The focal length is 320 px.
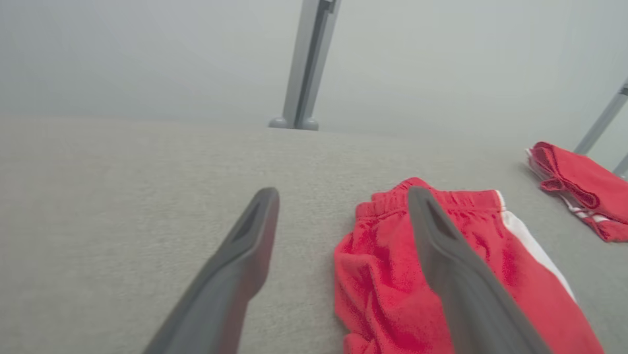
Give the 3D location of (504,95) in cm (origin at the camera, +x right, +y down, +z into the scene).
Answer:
(53.0, -22.4, 84.7)

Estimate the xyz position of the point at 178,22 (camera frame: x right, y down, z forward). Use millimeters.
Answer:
(-235, -267, 568)

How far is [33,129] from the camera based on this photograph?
12.24 inches

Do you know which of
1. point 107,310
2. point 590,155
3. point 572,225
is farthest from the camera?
point 590,155

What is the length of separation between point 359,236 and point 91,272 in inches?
6.42

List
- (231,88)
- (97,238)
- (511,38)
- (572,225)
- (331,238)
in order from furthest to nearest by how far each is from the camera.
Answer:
(511,38) > (231,88) > (572,225) > (331,238) > (97,238)

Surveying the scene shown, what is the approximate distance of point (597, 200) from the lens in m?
0.364

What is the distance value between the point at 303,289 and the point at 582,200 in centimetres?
38.2

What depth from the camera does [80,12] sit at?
0.527 meters

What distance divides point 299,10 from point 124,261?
0.542 meters

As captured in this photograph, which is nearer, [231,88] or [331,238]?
[331,238]

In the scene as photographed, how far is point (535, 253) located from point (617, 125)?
1.207m

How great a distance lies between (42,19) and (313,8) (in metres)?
0.442

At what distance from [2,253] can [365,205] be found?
22.7 cm

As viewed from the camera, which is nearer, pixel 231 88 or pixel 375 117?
pixel 231 88

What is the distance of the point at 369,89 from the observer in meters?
0.749

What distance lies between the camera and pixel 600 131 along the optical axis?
38.80 inches

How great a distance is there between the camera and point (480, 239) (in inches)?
8.30

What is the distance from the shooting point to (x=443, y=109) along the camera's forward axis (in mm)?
831

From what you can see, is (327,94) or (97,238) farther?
(327,94)

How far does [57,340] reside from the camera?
170 millimetres

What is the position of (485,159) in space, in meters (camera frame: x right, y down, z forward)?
(0.262, -0.025, 0.476)

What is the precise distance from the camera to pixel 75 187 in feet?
0.836
